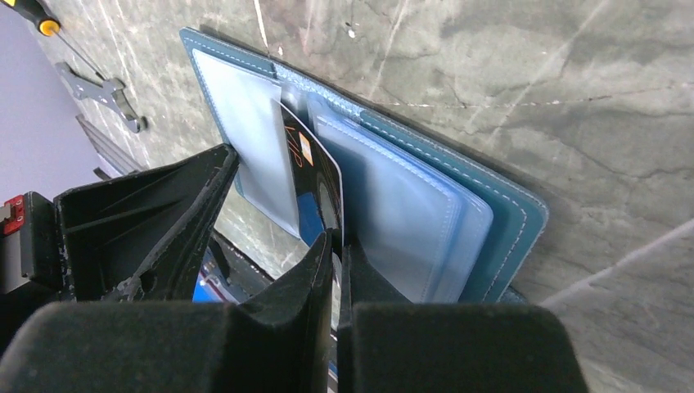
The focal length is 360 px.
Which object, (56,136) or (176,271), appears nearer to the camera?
(176,271)

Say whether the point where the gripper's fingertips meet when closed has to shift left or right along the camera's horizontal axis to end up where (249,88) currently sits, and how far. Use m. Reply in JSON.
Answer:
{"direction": "left", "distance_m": 0.037}

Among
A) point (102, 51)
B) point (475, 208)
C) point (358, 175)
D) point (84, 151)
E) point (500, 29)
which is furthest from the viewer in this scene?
point (84, 151)

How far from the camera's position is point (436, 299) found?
12.8cm

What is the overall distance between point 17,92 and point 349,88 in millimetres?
604

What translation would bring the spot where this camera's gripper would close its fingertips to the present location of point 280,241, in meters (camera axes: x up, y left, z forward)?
(-0.011, 0.042, 0.083)

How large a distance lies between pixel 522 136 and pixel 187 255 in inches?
5.74

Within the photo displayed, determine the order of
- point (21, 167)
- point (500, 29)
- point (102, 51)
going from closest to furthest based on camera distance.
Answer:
point (500, 29)
point (102, 51)
point (21, 167)

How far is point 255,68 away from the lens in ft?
0.448

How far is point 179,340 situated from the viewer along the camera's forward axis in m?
0.031

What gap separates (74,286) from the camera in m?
0.133

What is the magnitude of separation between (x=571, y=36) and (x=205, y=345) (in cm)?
7.7

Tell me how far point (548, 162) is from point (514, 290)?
0.048 metres

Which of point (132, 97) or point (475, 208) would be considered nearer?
point (475, 208)

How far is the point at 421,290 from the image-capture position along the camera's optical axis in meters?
0.132

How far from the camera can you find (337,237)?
0.137 meters

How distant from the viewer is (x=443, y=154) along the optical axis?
0.097 metres

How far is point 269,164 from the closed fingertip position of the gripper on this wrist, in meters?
0.052

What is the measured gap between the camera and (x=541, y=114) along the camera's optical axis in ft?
0.252

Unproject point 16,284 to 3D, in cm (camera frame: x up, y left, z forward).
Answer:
(-3.2, 11.9, 12.4)

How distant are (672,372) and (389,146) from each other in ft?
0.305

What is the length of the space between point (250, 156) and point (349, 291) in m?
0.117

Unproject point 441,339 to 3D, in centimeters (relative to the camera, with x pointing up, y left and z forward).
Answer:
(-1.3, -0.8, 3.1)

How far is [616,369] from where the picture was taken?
0.100 meters

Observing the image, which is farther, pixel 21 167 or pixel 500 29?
pixel 21 167

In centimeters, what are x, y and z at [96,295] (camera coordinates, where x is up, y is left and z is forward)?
(-4.0, 10.3, 14.1)

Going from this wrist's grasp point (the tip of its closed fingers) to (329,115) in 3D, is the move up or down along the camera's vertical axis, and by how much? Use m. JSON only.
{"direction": "up", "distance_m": 0.045}
